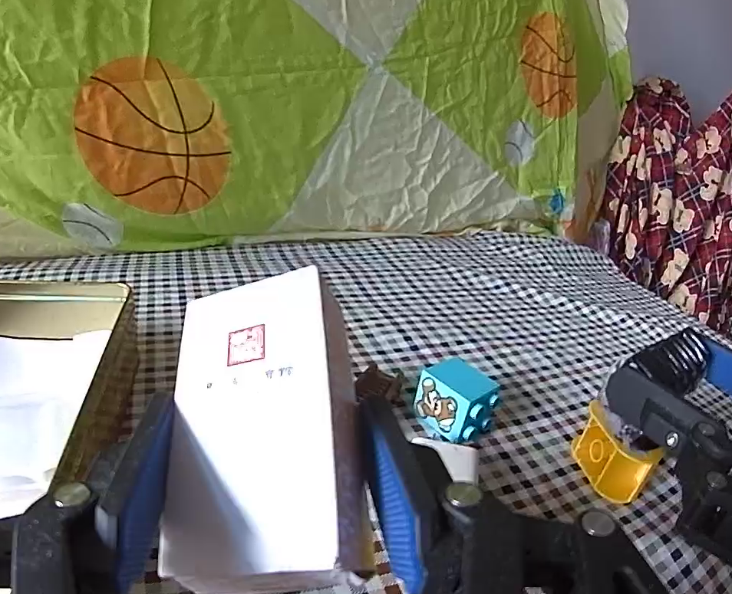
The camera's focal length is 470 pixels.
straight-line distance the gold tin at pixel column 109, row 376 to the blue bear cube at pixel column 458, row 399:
0.187 m
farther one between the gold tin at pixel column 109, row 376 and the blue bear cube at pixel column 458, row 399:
The blue bear cube
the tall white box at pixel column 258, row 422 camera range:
0.098 m
